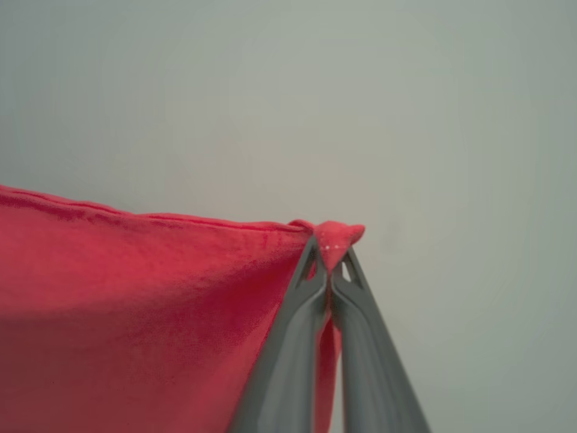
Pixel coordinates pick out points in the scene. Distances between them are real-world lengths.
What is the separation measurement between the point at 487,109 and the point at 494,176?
2.97 inches

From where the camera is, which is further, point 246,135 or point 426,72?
point 246,135

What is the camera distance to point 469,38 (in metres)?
0.309

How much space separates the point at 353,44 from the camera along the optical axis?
14.00 inches

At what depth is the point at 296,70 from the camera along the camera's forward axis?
380mm

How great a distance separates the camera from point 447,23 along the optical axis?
12.44 inches

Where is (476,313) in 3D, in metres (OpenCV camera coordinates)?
(0.215, 0.112, 0.319)

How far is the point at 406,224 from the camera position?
335 millimetres

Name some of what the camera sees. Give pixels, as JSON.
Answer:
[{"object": "garment", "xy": [84, 300]}]

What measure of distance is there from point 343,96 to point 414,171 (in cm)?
12.4

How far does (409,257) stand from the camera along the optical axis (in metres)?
0.338

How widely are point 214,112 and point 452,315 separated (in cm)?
40.5

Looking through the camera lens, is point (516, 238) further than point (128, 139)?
No

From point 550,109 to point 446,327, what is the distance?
272 mm

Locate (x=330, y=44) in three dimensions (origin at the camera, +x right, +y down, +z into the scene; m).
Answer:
(0.052, -0.218, 0.367)

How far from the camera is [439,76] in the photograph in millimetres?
318

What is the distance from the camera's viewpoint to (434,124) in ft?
1.041

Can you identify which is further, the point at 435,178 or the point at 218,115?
the point at 218,115
